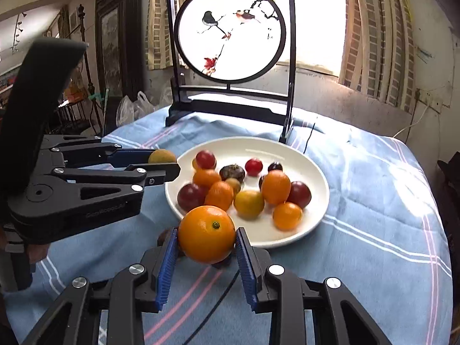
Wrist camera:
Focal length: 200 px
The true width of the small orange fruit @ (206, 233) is 1.4 in.
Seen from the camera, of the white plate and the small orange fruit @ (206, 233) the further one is the white plate.
